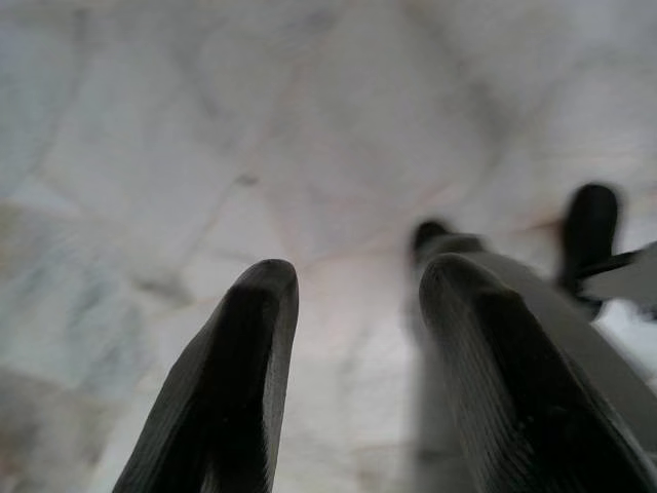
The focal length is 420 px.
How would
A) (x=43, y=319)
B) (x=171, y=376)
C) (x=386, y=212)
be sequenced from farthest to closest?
(x=43, y=319), (x=386, y=212), (x=171, y=376)

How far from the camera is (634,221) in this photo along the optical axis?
1.964ft

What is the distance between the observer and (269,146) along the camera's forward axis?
0.627 meters

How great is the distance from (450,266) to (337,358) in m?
0.617

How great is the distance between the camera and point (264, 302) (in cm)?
7.2

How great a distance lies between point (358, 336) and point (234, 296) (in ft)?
2.020

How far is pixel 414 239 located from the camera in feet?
2.068

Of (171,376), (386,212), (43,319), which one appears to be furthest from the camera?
(43,319)

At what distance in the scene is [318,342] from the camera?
2.231 ft

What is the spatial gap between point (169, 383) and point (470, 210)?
60.3cm

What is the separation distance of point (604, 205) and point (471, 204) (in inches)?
7.08

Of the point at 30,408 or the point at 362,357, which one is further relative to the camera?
the point at 30,408

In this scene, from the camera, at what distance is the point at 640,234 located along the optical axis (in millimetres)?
601

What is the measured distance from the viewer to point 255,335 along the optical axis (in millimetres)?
65

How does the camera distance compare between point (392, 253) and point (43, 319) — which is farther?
point (43, 319)

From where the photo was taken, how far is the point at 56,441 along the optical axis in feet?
2.810

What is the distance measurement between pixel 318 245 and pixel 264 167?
0.144m

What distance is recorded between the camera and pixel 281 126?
0.619 m

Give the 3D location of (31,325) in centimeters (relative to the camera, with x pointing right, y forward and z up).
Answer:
(-59.9, 82.5, -15.8)

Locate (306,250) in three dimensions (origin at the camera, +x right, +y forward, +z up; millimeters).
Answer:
(-41, 649, -7)

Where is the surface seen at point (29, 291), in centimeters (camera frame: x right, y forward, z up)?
(-59.6, 81.5, -9.0)

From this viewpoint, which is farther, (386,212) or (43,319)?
(43,319)

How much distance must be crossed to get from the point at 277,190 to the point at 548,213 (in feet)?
1.313
